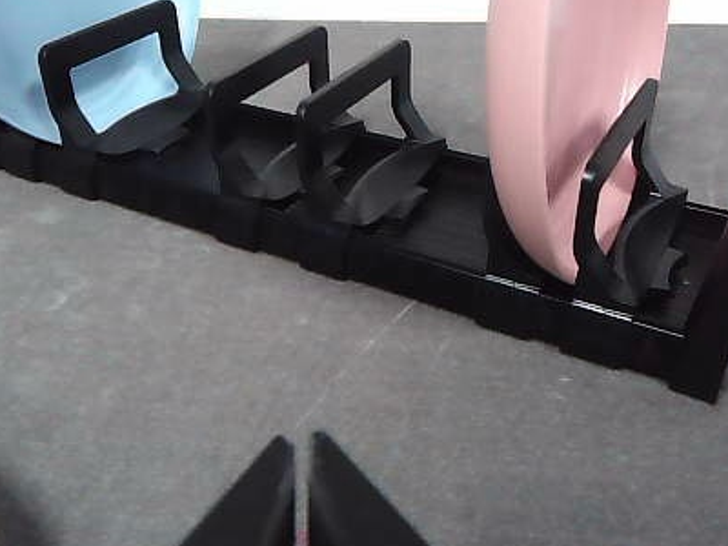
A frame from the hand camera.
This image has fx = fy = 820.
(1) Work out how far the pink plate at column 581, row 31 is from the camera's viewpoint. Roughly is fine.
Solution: about 37 centimeters
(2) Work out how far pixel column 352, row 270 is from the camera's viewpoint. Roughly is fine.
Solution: about 37 centimeters
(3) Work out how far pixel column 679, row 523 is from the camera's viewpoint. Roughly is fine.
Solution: about 27 centimeters
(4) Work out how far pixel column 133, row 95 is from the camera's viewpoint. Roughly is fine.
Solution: about 49 centimeters
